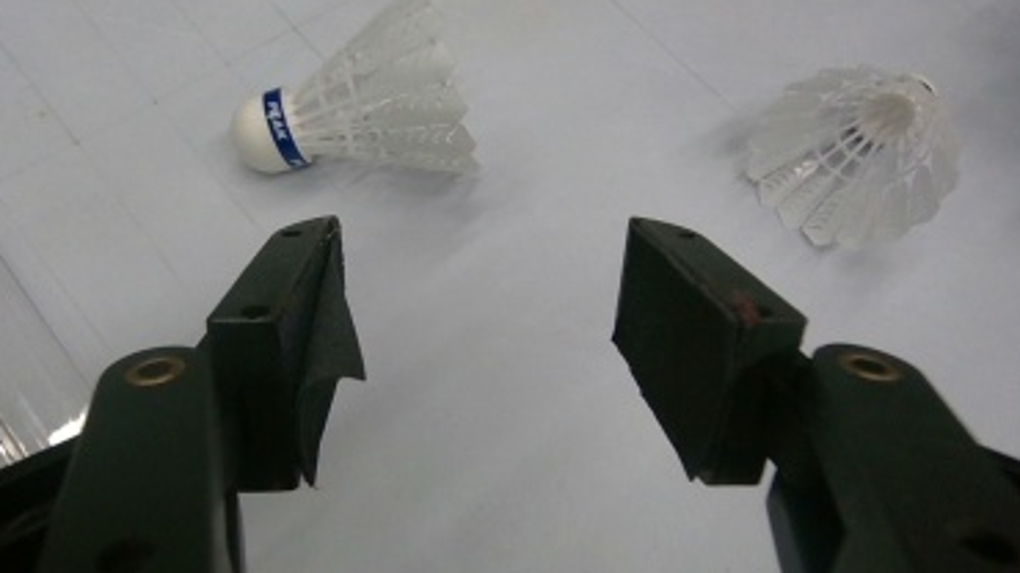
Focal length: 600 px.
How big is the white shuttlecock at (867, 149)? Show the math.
Real span ≈ 7.1 cm
Opposite edges: (764, 201), (944, 111)
Apparent span = √((944 − 764)² + (201 − 111)²) = 201 px
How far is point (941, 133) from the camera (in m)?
0.211
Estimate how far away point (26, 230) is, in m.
0.192
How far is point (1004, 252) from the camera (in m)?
0.234
